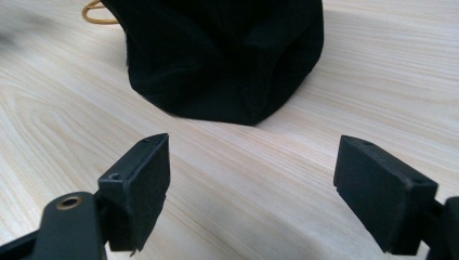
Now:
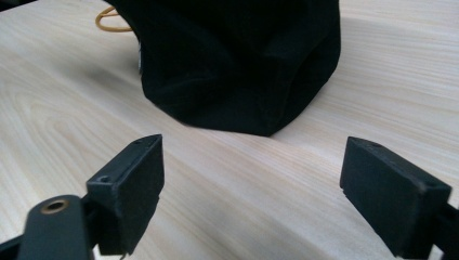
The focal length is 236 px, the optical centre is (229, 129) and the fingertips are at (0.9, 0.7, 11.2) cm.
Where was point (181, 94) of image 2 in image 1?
[167, 84]
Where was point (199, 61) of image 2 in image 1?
[184, 51]
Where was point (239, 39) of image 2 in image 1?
[221, 28]
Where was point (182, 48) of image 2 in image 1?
[167, 38]
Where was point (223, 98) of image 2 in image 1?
[208, 88]
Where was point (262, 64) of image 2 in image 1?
[244, 53]
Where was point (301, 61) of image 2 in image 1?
[282, 50]
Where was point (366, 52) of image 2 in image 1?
[349, 44]
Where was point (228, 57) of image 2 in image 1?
[212, 47]
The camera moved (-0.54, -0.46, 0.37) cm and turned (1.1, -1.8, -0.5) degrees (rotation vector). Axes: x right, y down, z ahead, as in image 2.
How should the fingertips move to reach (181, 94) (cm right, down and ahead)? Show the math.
Match in image 1: (167, 84)
Lens distortion: small
Corrected for the turn = (167, 84) rotated by (-1.1, 1.8, 0.5) degrees = (175, 89)
Shift in x = 175 − 181 = -6 px, too small to triangulate
Depth ≈ 17.5 cm
Right of the camera = (x − centre x) × depth / focal length = (181 − 229) × 17.5 / 236 = -3.6 cm
Down from the camera = (y − centre y) × depth / focal length = (94 − 129) × 17.5 / 236 = -2.6 cm
Offset = (right, down, depth) − fingertips = (-3.6, -2.6, 17.5) − (0.9, 0.7, 11.2) = (-4.5, -3.3, 6.3) cm
Between the fingers? no
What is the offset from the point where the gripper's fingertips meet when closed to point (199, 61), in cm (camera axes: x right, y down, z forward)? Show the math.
Match in image 1: (184, 51)
Lens distortion: small
Corrected for the turn = (184, 51) rotated by (-1.1, 1.8, 0.5) degrees = (193, 56)
Shift in x = 193 − 199 = -6 px, too small to triangulate
Depth ≈ 15.6 cm
Right of the camera = (x − centre x) × depth / focal length = (199 − 229) × 15.6 / 236 = -2.0 cm
Down from the camera = (y − centre y) × depth / focal length = (61 − 129) × 15.6 / 236 = -4.5 cm
Offset = (right, down, depth) − fingertips = (-2.0, -4.5, 15.6) − (0.9, 0.7, 11.2) = (-2.9, -5.2, 4.4) cm
Between the fingers? no
